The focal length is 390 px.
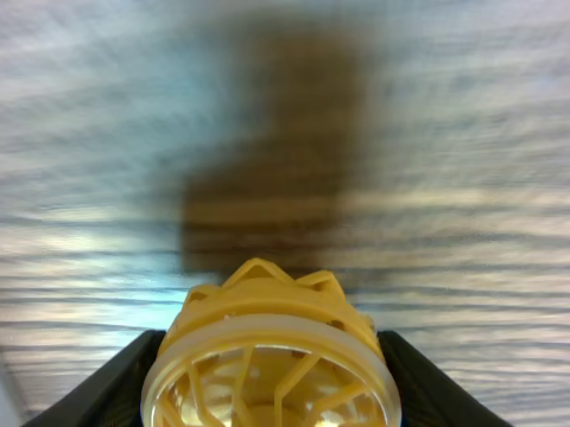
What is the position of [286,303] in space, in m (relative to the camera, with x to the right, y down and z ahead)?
(0.000, 0.018, 0.076)

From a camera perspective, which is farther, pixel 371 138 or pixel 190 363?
pixel 371 138

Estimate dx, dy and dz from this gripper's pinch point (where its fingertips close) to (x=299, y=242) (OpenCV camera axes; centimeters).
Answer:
(0.9, -2.7, 1.0)

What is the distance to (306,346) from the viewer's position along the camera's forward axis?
0.231 feet

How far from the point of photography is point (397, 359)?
80 mm

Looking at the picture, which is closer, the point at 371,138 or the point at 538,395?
the point at 371,138

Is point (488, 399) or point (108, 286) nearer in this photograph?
point (108, 286)

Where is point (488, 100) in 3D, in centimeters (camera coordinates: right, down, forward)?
(4.7, -2.6, 9.1)

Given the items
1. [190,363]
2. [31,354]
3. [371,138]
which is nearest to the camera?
[190,363]

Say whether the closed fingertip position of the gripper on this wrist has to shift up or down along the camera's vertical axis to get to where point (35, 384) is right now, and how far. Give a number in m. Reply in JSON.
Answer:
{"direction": "down", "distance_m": 0.023}

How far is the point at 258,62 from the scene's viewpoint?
86mm

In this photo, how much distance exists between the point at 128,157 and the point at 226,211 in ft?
0.091

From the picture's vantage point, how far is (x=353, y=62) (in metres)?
0.087

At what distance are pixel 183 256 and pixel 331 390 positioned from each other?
5.3 cm

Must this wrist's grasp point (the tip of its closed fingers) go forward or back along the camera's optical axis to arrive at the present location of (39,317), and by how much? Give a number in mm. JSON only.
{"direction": "forward", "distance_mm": 18}

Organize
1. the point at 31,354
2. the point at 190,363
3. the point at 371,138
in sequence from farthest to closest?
the point at 31,354 → the point at 371,138 → the point at 190,363

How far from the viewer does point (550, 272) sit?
0.111 metres

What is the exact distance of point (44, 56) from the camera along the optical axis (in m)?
0.084

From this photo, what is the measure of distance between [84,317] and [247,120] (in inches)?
3.04

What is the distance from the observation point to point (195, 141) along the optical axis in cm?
9.3

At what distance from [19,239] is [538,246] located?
142 millimetres

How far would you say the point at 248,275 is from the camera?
87 mm

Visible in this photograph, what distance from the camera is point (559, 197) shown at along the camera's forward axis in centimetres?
10.2

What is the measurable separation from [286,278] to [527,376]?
0.316ft

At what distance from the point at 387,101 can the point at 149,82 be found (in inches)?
2.18

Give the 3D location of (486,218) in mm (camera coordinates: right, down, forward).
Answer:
(53, 1, 104)

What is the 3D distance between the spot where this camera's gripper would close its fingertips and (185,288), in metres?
0.031
